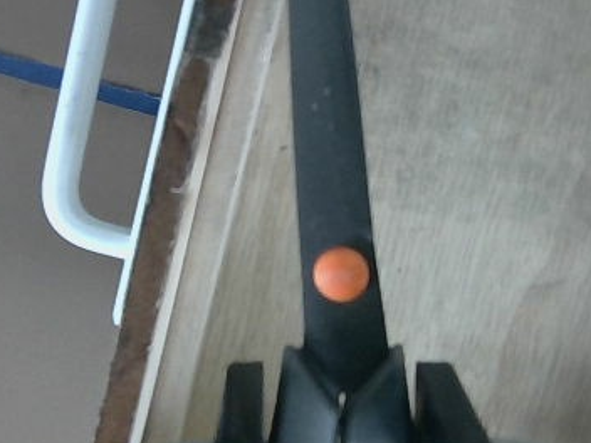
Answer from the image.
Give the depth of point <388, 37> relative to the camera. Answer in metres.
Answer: 0.257
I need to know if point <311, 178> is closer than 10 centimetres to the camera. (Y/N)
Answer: N
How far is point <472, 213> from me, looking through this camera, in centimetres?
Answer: 26.4
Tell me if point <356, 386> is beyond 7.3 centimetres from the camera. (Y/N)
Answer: Y
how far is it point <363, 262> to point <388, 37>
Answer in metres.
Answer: 0.137
